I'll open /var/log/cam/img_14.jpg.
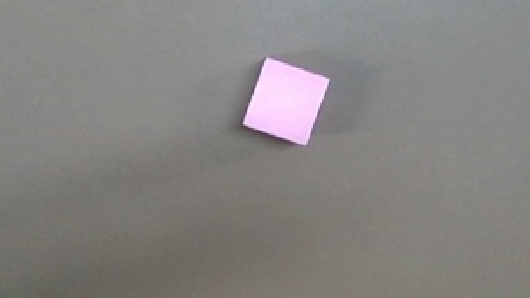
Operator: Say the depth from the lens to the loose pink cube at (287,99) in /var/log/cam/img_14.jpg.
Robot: It's roughly 592 millimeters from the lens.
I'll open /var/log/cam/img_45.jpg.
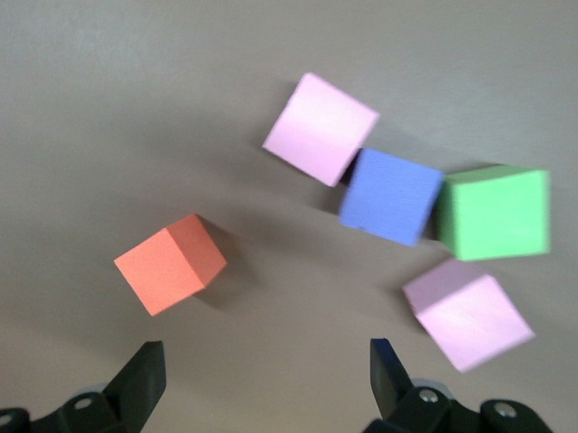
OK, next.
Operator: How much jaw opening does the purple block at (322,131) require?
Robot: 60 millimeters, roughly.
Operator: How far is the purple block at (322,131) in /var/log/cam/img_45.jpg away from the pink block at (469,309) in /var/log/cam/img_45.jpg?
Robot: About 176 millimeters.
